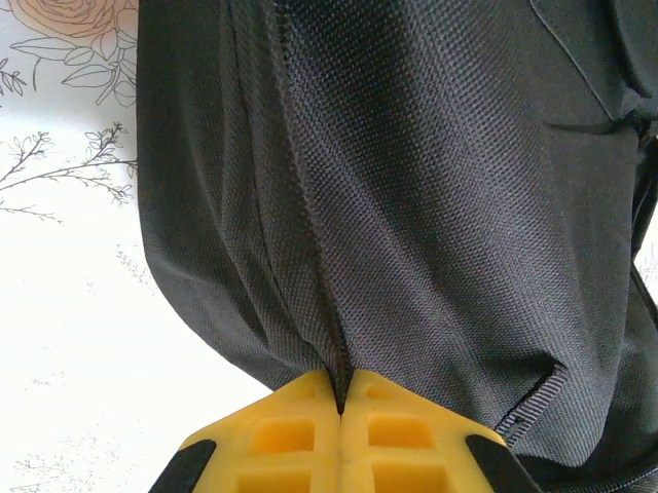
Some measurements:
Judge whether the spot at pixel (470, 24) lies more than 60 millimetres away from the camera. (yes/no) yes
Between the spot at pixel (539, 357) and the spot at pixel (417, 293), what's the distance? 43 millimetres
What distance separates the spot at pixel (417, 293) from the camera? 109 millimetres
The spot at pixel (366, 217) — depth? 98 millimetres
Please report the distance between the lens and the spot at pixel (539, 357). 117 millimetres
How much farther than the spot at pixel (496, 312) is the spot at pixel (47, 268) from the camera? 51 millimetres
